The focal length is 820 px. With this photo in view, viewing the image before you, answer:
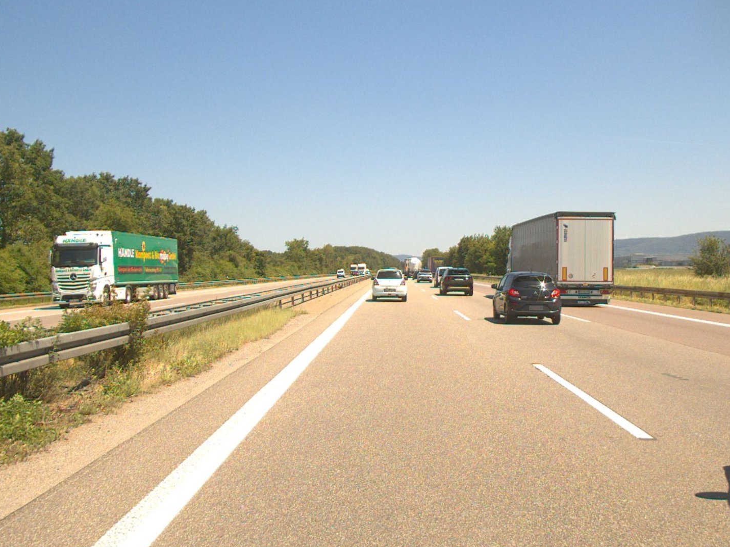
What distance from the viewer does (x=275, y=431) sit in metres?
7.82

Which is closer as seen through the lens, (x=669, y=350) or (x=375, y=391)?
(x=375, y=391)

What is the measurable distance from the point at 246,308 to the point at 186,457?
15.7 metres

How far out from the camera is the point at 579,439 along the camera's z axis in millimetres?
7479

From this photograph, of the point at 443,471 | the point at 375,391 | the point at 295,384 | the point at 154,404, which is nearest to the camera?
the point at 443,471

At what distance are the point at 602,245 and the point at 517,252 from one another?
12.5 m

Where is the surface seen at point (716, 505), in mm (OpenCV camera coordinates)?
(2312, 1460, 5318)

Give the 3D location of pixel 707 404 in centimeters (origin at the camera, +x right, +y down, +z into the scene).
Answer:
(402, 146, 947)

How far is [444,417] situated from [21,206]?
79319 mm

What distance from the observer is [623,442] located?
24.0 feet

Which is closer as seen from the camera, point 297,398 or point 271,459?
point 271,459

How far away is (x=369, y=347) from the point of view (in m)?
16.4

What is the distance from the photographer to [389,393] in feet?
33.7

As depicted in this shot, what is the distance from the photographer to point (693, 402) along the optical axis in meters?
9.64

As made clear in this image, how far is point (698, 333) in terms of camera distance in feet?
67.6

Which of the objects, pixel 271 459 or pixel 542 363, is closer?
pixel 271 459

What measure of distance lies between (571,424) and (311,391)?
3.50 metres

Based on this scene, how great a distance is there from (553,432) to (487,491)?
221 centimetres

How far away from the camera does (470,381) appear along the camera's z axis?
1132cm

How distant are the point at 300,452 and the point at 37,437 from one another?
2414 mm

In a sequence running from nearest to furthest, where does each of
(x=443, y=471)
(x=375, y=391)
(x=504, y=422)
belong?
(x=443, y=471)
(x=504, y=422)
(x=375, y=391)

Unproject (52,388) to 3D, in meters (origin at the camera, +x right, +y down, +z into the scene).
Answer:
(-3.71, 1.31, 10.04)

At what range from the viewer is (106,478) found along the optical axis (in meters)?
6.07
